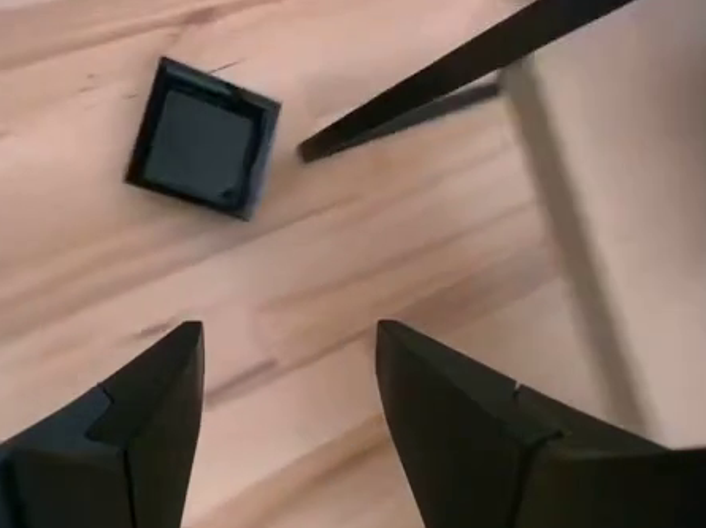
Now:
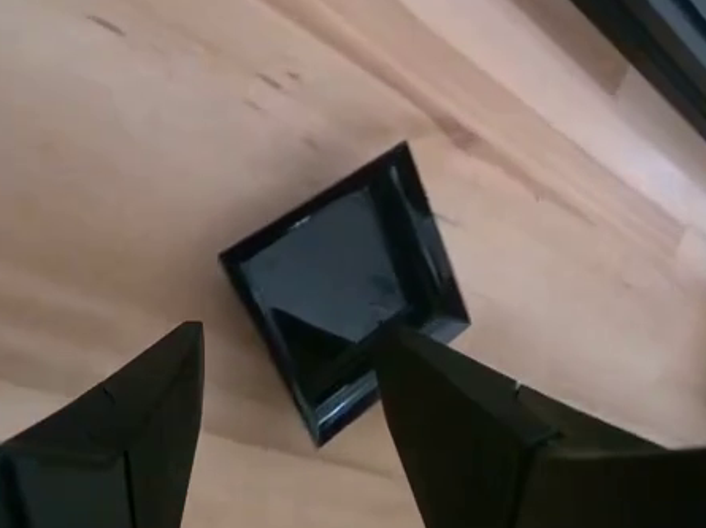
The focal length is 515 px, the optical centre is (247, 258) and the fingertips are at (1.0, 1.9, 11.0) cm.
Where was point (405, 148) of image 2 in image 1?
[164, 58]
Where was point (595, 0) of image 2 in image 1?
out of view
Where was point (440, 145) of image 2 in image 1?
[193, 32]
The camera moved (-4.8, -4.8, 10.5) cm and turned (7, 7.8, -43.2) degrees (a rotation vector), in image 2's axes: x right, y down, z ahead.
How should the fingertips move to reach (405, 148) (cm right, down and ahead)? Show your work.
Match in image 1: (164, 58)
Lens distortion: small
Without the rotation = (164, 58) rotated by (-7, -7.8, 43.2) degrees = (236, 93)
Parallax in x = 236 − 405 = -169 px
Pixels from centre = 236 − 247 = -11 px
Depth = (focal length × move right − pixels from centre × move ahead) ÷ parallax = (515 × (-4.8) − (-11) × 10.5) ÷ (-169) = (-2472 − (-115.5)) ÷ (-169) = -2356.5 ÷ (-169) = 13.9 cm
Right of the camera = (x − centre x) × depth ÷ focal length = (405 − 247) × 13.9 ÷ 515 = 4.3 cm
Down from the camera = (y − centre y) × depth ÷ focal length = (148 − 258) × 13.9 ÷ 515 = -3.0 cm
Offset = (right, down, depth) − fingertips = (4.3, -3.0, 13.9) − (1.0, 1.9, 11.0) = (3.3, -4.9, 2.9) cm
Between the fingers? no
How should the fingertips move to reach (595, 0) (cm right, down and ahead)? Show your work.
Match in image 1: out of view, so can't triangulate
Depth ≈ 17.8 cm
Right of the camera ≈ 12.2 cm
Down from the camera ≈ -9.0 cm
Offset = (right, down, depth) − fingertips = (12.2, -9.0, 17.8) − (1.0, 1.9, 11.0) = (11.2, -10.9, 6.8) cm
Between the fingers? no
